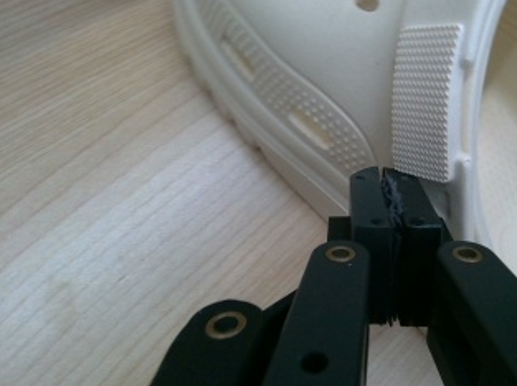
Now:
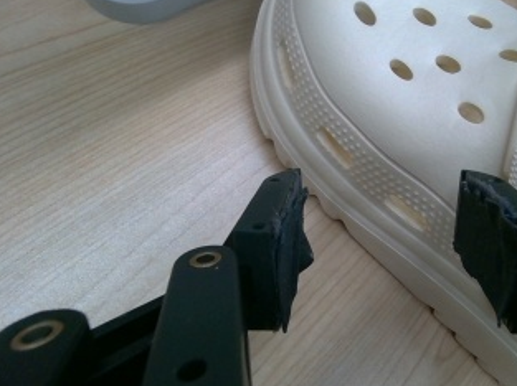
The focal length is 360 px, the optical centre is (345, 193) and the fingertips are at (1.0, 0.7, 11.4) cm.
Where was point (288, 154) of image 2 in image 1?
[202, 72]
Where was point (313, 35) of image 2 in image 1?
out of view
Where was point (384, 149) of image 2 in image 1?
[278, 49]
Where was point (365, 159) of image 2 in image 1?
[264, 64]
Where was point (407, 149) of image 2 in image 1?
[300, 46]
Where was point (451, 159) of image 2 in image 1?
[344, 55]
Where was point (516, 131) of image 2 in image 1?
[405, 11]
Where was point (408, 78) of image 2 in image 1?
out of view
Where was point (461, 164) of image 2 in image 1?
[353, 60]
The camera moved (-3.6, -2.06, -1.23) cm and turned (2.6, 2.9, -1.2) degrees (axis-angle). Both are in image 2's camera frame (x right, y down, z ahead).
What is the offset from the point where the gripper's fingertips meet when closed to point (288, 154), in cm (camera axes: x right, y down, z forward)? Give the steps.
Same point in image 1: (202, 72)
Lens distortion: small
Without the rotation = (202, 72) rotated by (-2.6, -2.9, 1.2) degrees = (185, 84)
Parallax in x = 185 − 288 = -103 px
Pixels from centre = 185 − 345 = -160 px
Depth = (focal length × move right − pixels from centre × move ahead) / parallax = (360 × (-3.6) − (-160) × (-1.23)) / (-103) = (-1296 − 196.8) / (-103) = -1492.8 / (-103) = 14.5 cm
Right of the camera = (x − centre x) × depth / focal length = (288 − 345) × 14.5 / 360 = -2.3 cm
Down from the camera = (y − centre y) × depth / focal length = (154 − 193) × 14.5 / 360 = -1.6 cm
From the fingertips = (right, down, depth) − fingertips = (-2.3, -1.6, 14.5) − (1.0, 0.7, 11.4) = (-3.3, -2.3, 3.1) cm
If I closed now, would that point be between the fingertips? no
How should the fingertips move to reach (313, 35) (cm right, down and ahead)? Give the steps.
Same point in image 1: out of view, so can't triangulate
Depth ≈ 12.6 cm
Right of the camera = (x − centre x) × depth / focal length = (313 − 345) × 12.6 / 360 = -1.1 cm
Down from the camera = (y − centre y) × depth / focal length = (35 − 193) × 12.6 / 360 = -5.5 cm
From the fingertips = (right, down, depth) − fingertips = (-1.1, -5.5, 12.6) − (1.0, 0.7, 11.4) = (-2.1, -6.2, 1.2) cm
If I closed now, would that point be between the fingertips? no
